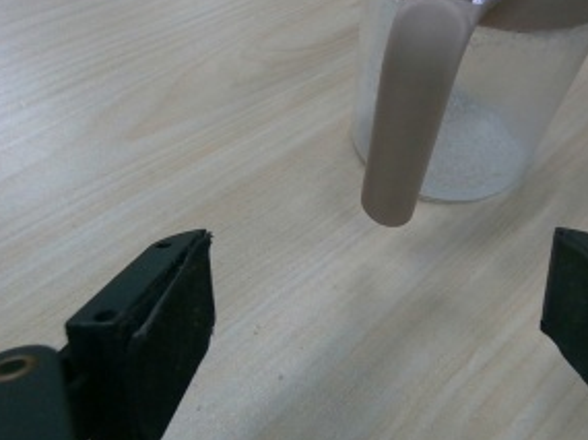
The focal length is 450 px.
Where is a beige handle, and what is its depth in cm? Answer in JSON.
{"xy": [436, 19], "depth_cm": 10.2}
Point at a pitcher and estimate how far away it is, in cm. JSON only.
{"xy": [434, 85], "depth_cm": 10.9}
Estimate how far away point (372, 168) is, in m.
0.134
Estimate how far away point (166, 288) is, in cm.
7.2
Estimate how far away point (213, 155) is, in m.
0.190
